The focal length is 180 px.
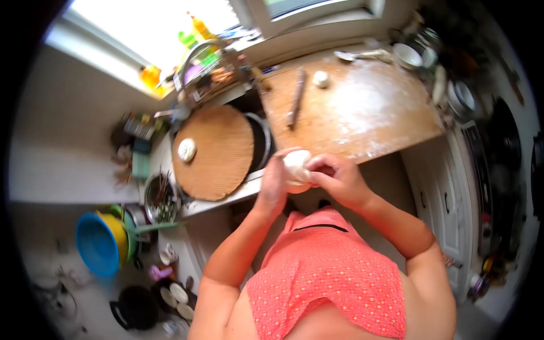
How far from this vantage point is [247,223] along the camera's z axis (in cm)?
33.5

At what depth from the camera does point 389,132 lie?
1.806 ft

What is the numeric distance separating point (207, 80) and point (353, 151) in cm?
61.9

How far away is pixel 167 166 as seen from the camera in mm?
795

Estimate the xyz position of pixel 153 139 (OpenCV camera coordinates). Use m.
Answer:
(-0.741, -0.231, 0.860)

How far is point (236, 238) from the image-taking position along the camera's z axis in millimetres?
329

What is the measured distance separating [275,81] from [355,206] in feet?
1.93

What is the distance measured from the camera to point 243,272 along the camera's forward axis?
34.1 centimetres

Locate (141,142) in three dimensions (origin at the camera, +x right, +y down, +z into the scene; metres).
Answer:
(-0.769, -0.199, 0.778)

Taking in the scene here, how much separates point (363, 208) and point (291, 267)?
0.546 feet

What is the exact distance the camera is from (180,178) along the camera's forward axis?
2.493 feet

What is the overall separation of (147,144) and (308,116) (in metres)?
0.88

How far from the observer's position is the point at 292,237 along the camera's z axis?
1.312 ft

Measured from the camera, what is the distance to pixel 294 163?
1.078 ft

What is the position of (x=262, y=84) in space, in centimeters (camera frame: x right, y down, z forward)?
(-5.4, -37.3, 63.6)

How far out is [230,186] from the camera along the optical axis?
69.1 centimetres

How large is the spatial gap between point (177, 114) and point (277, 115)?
0.47 metres
